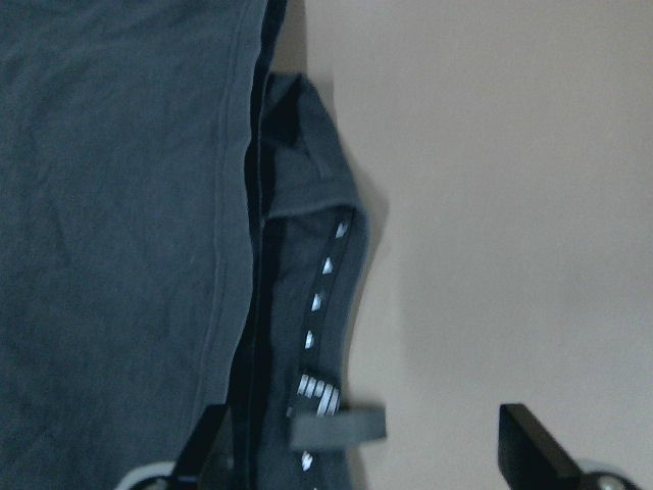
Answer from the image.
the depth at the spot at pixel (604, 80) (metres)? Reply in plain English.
About 0.266 meters.

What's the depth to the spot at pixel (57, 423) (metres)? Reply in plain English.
I'd estimate 0.243 meters.

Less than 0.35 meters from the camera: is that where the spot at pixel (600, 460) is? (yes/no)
yes

